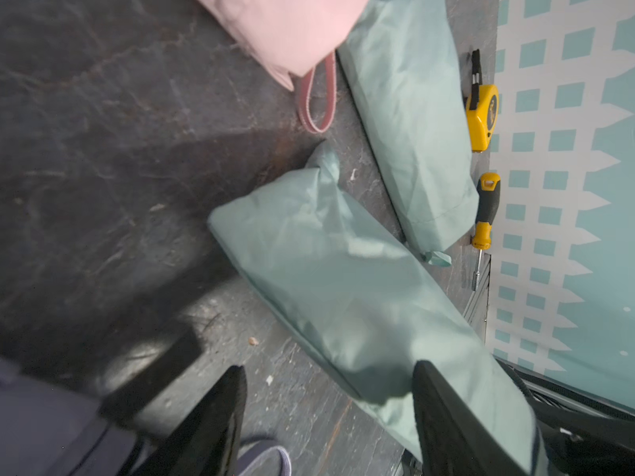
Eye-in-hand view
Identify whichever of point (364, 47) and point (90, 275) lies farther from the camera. Point (364, 47)
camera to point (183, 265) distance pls 96 mm
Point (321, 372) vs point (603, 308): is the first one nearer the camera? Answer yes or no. Yes
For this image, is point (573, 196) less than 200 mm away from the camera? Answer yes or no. No
